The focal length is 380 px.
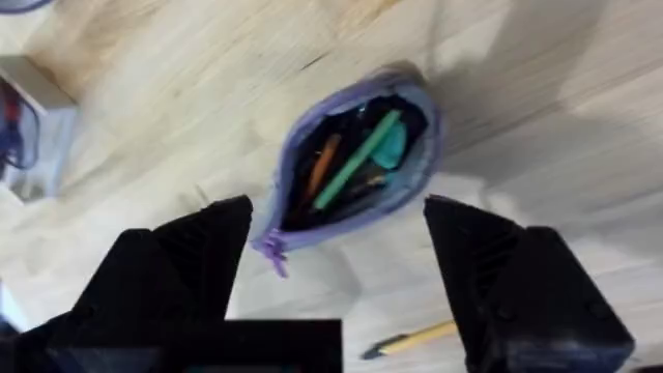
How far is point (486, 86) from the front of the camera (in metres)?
0.311

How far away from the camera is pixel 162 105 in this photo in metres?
0.449

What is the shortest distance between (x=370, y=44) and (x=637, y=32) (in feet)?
0.637

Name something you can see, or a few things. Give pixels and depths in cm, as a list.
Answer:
- bag [352, 167]: 33.4 cm
- yellow pen [409, 340]: 41.2 cm

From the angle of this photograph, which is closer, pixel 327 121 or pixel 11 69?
pixel 327 121

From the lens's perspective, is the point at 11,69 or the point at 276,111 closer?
the point at 276,111

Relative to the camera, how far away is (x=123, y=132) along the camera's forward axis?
488 millimetres

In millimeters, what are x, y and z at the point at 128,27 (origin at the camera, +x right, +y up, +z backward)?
(-236, 175, -432)

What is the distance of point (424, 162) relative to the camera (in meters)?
0.282

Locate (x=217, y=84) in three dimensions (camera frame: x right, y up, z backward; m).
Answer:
(-0.129, 0.105, -0.411)

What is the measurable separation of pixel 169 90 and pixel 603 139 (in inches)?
16.97

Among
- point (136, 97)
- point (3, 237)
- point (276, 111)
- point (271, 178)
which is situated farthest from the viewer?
point (3, 237)

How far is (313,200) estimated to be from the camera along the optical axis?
34.9 cm

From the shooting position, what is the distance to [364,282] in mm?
418

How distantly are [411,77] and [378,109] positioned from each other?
43 mm

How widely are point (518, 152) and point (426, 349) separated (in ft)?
0.774

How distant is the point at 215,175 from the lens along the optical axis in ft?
1.480

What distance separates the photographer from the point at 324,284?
0.441 metres
